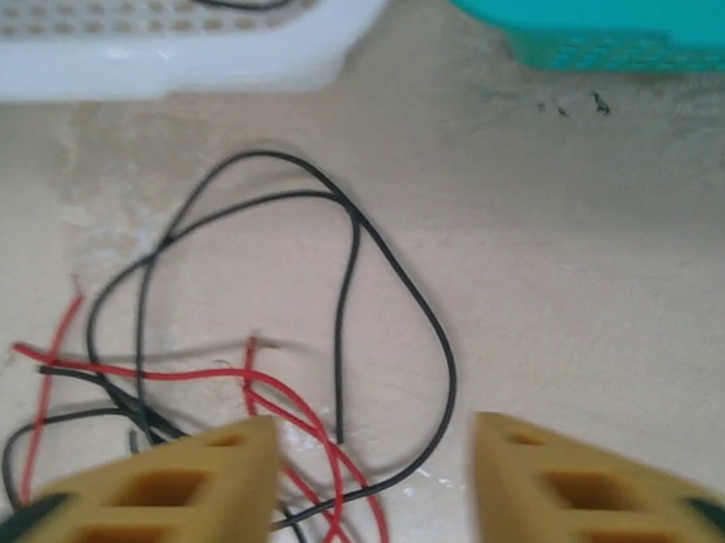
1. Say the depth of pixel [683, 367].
The camera sees pixel [683, 367] at a depth of 8.1 in.
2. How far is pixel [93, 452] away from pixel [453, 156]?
Measured in 3D, the distance from pixel [93, 452] to pixel [453, 156] is 8.5 in.
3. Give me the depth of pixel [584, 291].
The distance between the lens and pixel [584, 291] is 8.4 in.
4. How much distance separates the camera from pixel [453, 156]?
From the look of it, pixel [453, 156] is 8.9 in from the camera.
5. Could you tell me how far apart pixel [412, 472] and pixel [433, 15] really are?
Measured point to point, pixel [412, 472] and pixel [433, 15] are 8.0 in apart.
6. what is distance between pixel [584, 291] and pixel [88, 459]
The segment joining pixel [584, 291] and pixel [88, 459] has a length of 9.4 in.
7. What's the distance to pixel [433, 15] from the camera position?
Pixel [433, 15] lies at roughly 9.1 in from the camera.
